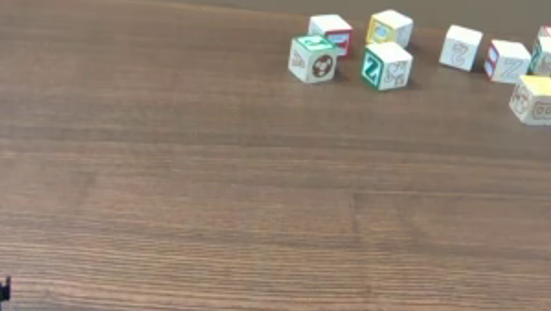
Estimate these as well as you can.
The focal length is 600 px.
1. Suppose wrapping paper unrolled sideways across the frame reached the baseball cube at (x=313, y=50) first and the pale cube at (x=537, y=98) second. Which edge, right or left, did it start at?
left
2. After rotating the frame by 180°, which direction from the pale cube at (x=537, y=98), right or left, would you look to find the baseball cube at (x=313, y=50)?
right
